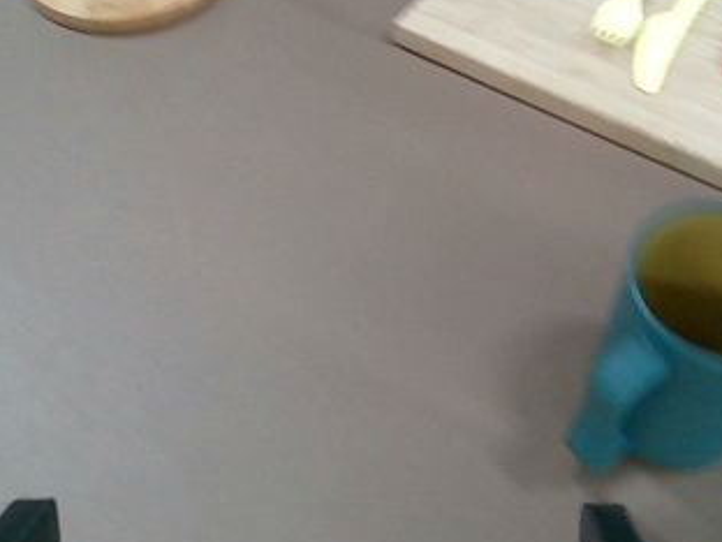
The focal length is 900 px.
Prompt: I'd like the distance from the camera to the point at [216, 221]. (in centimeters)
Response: 49 centimeters

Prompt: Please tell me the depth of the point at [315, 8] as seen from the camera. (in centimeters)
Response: 61 centimeters

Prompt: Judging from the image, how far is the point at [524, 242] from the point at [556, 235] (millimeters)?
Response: 19 millimeters

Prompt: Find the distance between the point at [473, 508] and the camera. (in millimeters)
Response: 399 millimeters

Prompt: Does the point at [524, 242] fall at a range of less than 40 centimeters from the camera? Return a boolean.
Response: false

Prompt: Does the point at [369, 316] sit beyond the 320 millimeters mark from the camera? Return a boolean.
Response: true

